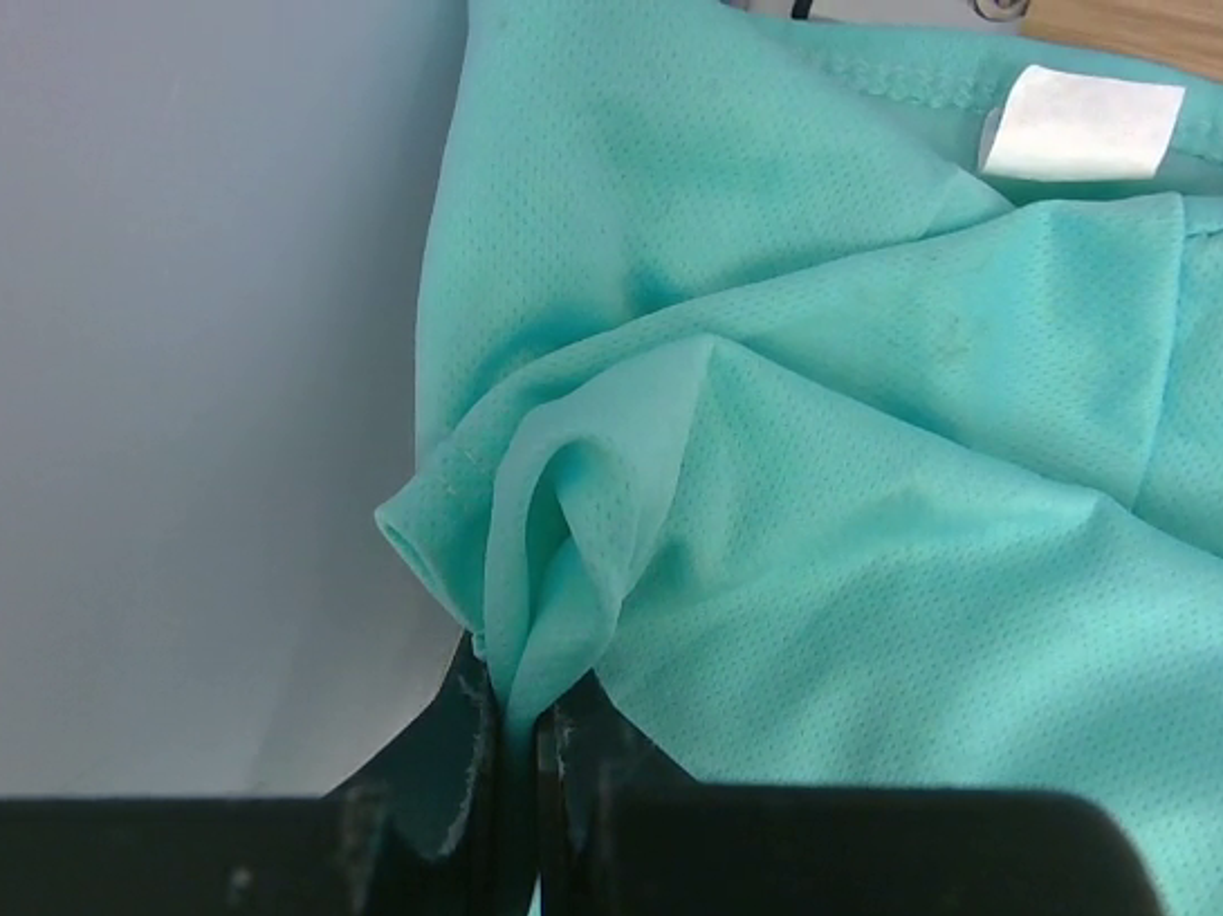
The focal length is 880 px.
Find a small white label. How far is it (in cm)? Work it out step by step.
Position in the image: (1067, 129)
Edge pixels: (988, 117), (1168, 143)
Size in pixels = sqrt((1168 - 988)^2 + (143 - 117)^2) = 182 px
Real size ≈ 3.2 cm
Depth = focal length * real size / size in pixels = 880 * 3.2 / 182 = 15.5 cm
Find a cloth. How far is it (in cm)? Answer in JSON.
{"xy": [831, 438], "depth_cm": 15.7}
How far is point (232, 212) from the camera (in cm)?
20.6
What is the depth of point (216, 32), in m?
0.206
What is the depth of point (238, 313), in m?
0.206
